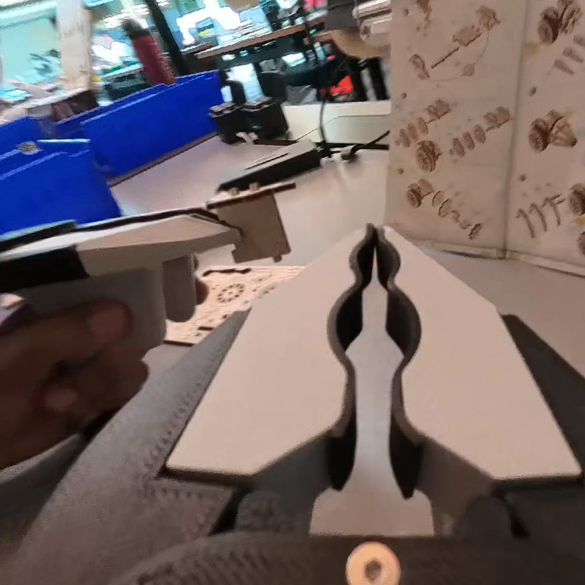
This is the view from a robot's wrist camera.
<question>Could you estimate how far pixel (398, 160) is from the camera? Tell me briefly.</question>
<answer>It's roughly 30.0 centimeters from the lens.</answer>
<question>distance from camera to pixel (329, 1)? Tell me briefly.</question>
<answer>Looks like 36.9 centimeters.</answer>
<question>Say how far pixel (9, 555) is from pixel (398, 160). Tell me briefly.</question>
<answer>That's roughly 30.5 centimeters.</answer>
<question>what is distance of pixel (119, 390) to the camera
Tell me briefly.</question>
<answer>Maybe 26.5 centimeters.</answer>
